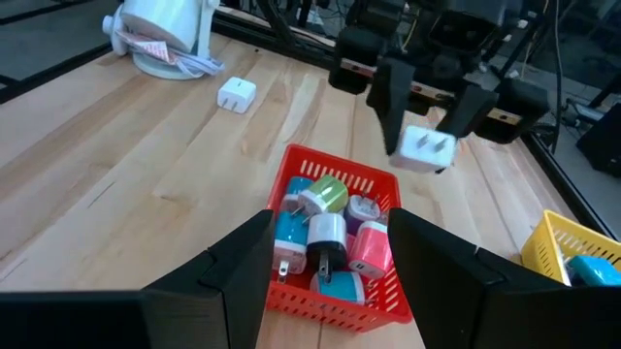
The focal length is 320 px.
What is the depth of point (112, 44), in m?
0.435
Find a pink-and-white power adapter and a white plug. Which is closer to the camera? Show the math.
Pink-and-white power adapter: at (370, 253), depth ~ 23.7 cm
White plug: at (238, 91), depth ~ 41.9 cm
Comparison: 23.7 < 41.9
Closer to the camera: pink-and-white power adapter
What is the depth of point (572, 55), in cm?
372.1
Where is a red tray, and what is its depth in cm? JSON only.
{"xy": [307, 163], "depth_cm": 31.2}
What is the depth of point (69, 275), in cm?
22.3
